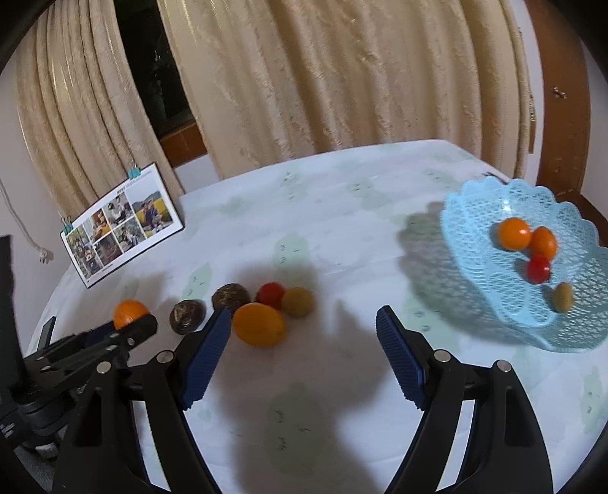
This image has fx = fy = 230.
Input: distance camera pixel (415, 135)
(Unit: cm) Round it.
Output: Looks like 66 cm.
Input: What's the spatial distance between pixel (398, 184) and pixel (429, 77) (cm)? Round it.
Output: It's about 51 cm.
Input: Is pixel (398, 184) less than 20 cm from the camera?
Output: no
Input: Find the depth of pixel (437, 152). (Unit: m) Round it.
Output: 0.38 m or so.
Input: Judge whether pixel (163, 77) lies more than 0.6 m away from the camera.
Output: yes
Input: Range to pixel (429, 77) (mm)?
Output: I'd estimate 477 mm.
